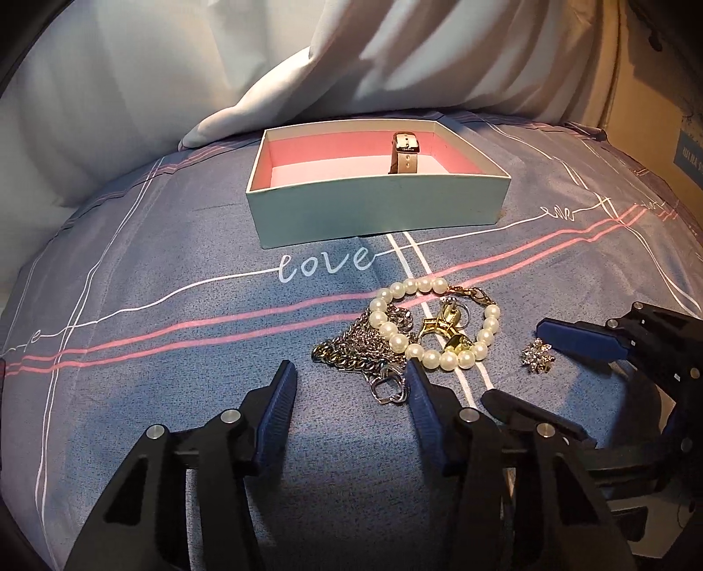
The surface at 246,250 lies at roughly 184 mm from the camera.
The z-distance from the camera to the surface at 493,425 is 69 mm.
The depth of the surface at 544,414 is 78 mm.
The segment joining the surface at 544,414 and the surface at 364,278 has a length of 127 mm.
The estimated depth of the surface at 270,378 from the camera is 122 mm.
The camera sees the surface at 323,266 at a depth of 171 mm.
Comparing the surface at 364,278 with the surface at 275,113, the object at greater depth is the surface at 275,113.
